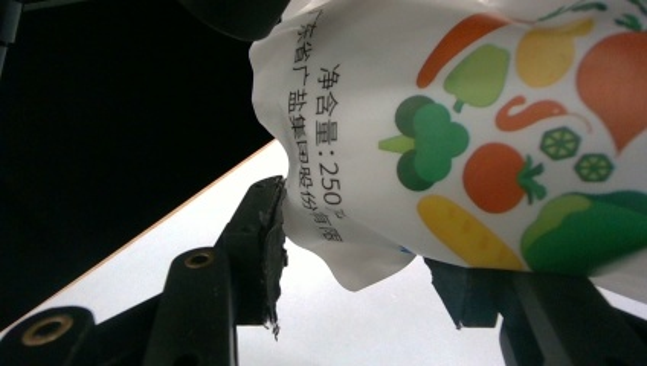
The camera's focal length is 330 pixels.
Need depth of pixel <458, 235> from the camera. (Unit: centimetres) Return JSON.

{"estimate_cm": 7.0}

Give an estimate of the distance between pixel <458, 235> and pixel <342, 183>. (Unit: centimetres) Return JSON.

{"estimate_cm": 2.8}

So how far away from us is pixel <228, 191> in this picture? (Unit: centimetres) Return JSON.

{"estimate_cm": 43.7}

